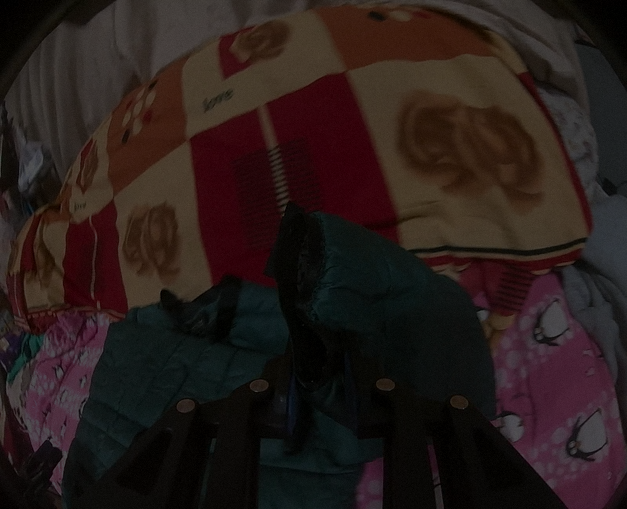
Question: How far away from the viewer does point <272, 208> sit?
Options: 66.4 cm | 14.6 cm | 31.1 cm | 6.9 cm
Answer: 31.1 cm

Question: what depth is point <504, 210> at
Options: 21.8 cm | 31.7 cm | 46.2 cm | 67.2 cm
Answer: 21.8 cm

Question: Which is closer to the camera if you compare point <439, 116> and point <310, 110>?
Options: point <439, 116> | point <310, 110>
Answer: point <439, 116>

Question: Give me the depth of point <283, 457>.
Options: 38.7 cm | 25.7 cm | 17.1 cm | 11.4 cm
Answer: 17.1 cm

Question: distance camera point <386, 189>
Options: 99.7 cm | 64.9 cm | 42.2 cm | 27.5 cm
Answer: 27.5 cm

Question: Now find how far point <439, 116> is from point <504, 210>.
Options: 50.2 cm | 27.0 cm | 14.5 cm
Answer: 14.5 cm

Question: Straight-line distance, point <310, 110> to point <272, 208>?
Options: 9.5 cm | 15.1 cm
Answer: 15.1 cm

